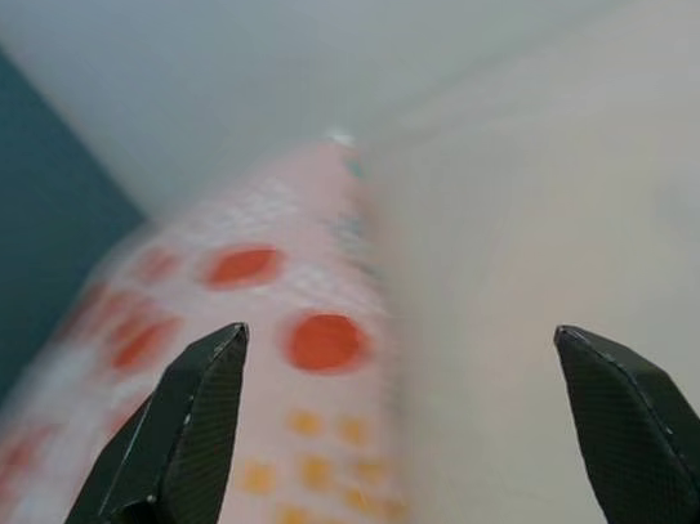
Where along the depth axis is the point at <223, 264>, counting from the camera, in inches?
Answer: Approx. 15.7 inches.
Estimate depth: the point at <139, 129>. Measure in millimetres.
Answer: Approx. 903 millimetres.
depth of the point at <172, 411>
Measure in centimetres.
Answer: Approx. 7.9 centimetres.
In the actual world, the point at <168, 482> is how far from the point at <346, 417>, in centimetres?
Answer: Approx. 20.4 centimetres.
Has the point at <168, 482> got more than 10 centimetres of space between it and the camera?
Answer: No.
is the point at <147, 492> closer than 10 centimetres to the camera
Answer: Yes.
